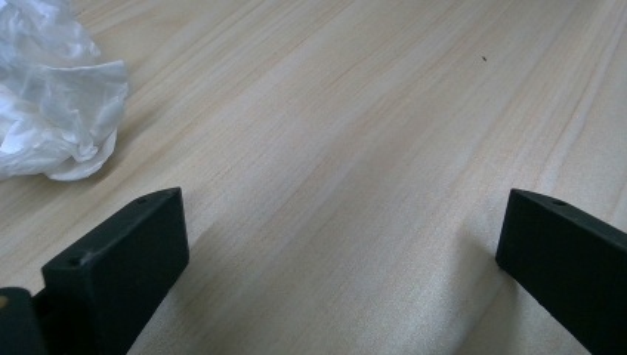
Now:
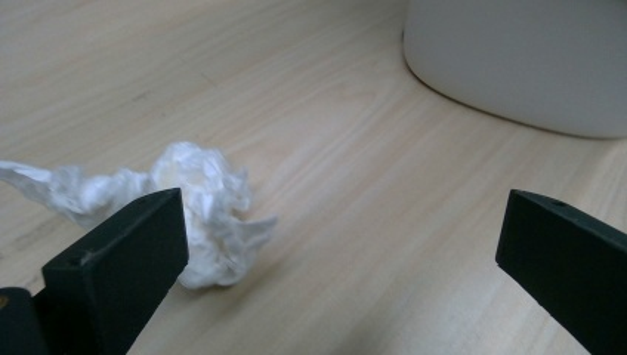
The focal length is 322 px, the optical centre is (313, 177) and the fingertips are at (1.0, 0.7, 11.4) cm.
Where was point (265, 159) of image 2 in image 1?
[153, 31]
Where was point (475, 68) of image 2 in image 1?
out of view
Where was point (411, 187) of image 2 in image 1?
[349, 48]
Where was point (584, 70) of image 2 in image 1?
out of view
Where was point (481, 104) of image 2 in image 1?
out of view
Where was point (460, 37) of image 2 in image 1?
out of view
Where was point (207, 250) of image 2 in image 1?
[18, 124]
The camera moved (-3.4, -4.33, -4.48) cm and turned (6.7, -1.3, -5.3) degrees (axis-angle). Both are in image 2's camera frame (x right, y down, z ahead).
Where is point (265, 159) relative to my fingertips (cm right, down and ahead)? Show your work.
Match in image 1: (153, 31)
Lens distortion: small
Without the rotation = (153, 31) rotated by (-6.7, 1.3, 5.3) degrees = (181, 63)
Shift in y = 63 - 159 = -96 px
Pixels from centre = 63 - 177 = -114 px
Depth = (focal length * move down - pixels from centre * move ahead) / shift = (322 * (-4.33) - (-114) * (-4.48)) / (-96) = (-1394.26 - 510.72) / (-96) = -1904.98 / (-96) = 19.8 cm
Right of the camera = (x - centre x) * depth / focal length = (265 - 313) * 19.8 / 322 = -3.0 cm
Down from the camera = (y - centre y) * depth / focal length = (159 - 177) * 19.8 / 322 = -1.1 cm
Offset = (right, down, depth) - fingertips = (-3.0, -1.1, 19.8) - (1.0, 0.7, 11.4) = (-4.0, -1.8, 8.4) cm
Between the fingers? no
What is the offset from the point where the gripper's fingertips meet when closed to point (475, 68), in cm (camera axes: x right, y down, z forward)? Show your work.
Match in image 1: out of view, so can't triangulate
Depth by eye ≈ 20.0 cm
Right of the camera = (x - centre x) * depth / focal length = (475 - 313) * 20.0 / 322 = 10.1 cm
Down from the camera = (y - centre y) * depth / focal length = (68 - 177) * 20.0 / 322 = -6.8 cm
Offset = (right, down, depth) - fingertips = (10.1, -6.8, 20.0) - (1.0, 0.7, 11.4) = (9.1, -7.5, 8.6) cm
Between the fingers? no
